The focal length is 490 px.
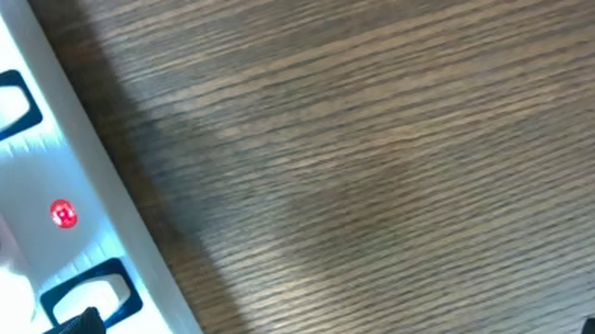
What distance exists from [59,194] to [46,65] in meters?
0.037

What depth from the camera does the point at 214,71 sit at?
142 mm

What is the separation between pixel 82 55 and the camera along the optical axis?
0.480 ft

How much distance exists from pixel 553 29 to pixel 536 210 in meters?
0.051

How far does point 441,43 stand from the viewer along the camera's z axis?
0.440ft

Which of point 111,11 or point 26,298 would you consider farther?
point 111,11

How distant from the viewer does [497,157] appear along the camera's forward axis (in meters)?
0.135

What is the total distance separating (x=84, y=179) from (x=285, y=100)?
0.057 meters

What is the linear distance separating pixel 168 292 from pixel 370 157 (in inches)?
2.69

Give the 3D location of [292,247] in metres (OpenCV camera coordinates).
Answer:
(-0.001, 0.023, 0.143)

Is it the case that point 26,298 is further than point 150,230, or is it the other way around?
point 150,230

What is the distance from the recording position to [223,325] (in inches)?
5.81

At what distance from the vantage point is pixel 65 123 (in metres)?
0.135

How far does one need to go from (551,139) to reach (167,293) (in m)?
0.116

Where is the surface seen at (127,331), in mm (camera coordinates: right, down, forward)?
(-43, 42, 130)

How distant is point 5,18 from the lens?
133mm

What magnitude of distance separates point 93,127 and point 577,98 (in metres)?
0.138

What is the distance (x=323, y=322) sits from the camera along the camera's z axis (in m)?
0.144

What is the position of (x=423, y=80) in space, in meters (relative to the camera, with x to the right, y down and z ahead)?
(0.036, -0.024, 0.135)

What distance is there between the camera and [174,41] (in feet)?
0.469

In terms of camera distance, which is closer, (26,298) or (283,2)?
(26,298)
